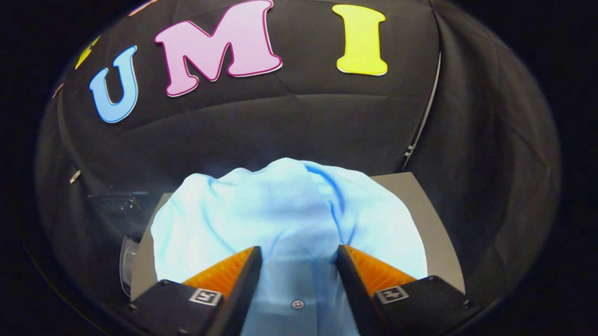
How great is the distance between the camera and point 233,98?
0.456 m

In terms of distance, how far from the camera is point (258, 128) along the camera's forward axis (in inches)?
20.81

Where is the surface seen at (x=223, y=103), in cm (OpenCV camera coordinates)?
(-21.6, -21.4, 46.2)

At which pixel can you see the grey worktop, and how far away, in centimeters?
(435,225), 15.3 centimeters

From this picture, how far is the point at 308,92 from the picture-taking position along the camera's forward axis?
46.9 cm

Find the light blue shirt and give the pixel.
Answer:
(285, 219)

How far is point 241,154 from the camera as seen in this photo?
1.904 feet

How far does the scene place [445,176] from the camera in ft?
1.693

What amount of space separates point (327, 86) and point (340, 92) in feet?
0.141

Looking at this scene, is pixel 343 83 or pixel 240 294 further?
pixel 343 83

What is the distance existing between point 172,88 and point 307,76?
1.315ft

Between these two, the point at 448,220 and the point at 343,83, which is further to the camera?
the point at 448,220

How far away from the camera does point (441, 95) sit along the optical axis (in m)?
0.430

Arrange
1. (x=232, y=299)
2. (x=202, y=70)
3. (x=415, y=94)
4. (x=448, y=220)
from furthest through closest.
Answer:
(x=448, y=220) > (x=415, y=94) > (x=202, y=70) > (x=232, y=299)

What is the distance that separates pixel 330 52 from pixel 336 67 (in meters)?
0.056

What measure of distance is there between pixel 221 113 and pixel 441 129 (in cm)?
73.1

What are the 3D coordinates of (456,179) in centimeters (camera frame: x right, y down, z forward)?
(56.7, 3.8, 47.0)

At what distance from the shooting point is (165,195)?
0.778ft

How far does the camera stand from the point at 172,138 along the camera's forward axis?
500 millimetres
